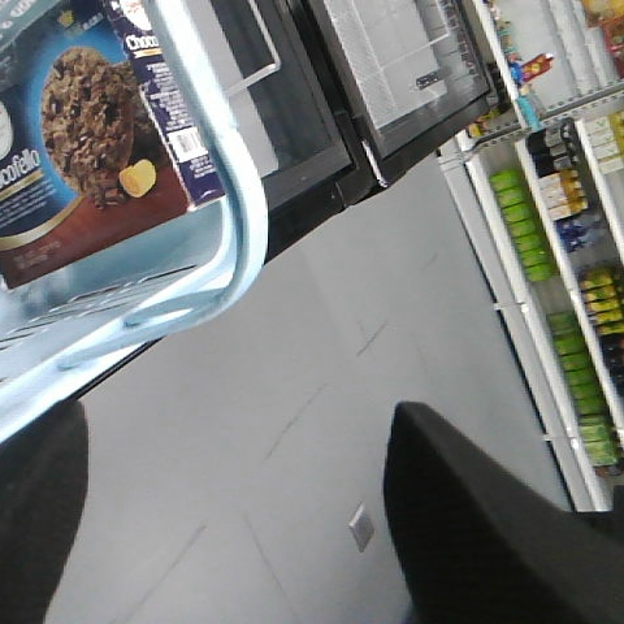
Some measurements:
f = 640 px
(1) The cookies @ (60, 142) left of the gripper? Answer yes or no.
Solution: Yes
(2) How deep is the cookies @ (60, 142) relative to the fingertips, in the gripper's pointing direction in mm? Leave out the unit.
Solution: 240
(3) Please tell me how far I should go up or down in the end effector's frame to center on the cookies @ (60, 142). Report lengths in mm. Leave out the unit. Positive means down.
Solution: -17
